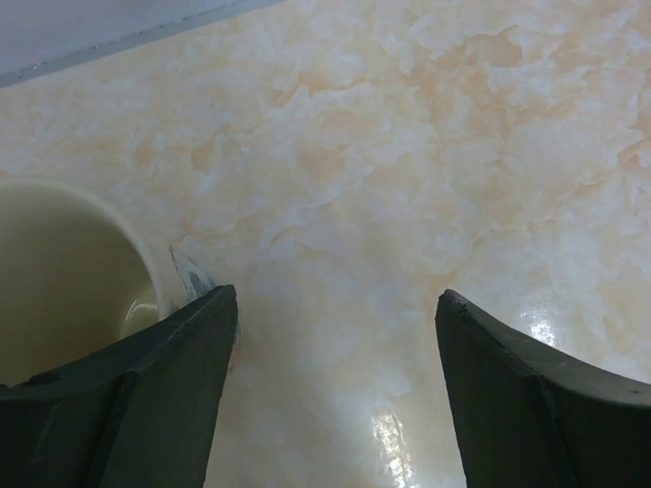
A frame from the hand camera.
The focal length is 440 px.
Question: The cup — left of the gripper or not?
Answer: yes

